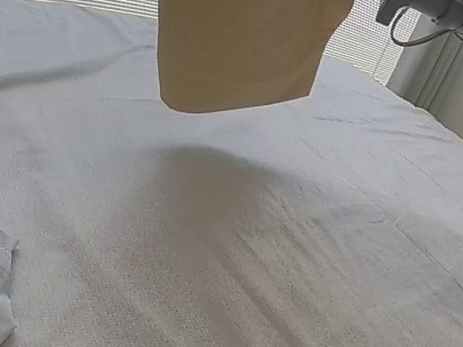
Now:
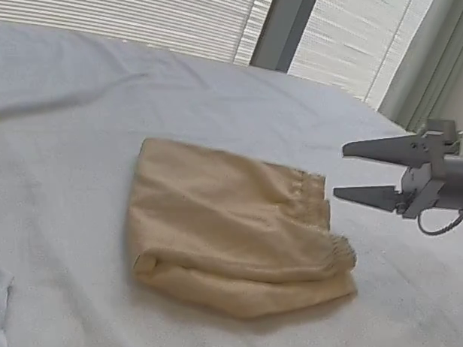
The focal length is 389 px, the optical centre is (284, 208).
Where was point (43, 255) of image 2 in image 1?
[49, 219]
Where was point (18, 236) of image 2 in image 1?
[23, 201]
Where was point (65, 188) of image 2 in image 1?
[71, 155]
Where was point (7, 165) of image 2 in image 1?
[11, 133]
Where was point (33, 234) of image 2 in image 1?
[39, 199]
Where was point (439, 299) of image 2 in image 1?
[452, 269]
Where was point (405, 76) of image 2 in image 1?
[412, 54]
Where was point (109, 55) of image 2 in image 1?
[113, 30]
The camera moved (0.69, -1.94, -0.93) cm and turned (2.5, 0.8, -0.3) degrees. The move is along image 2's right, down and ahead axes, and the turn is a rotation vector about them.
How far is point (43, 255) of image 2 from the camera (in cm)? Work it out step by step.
In image 1: (49, 219)
Lens distortion: too large to triangulate
Estimated depth ≈ 30.1 cm
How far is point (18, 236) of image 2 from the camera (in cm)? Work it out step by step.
In image 1: (23, 201)
Lens distortion: too large to triangulate
Estimated depth ≈ 30.4 cm
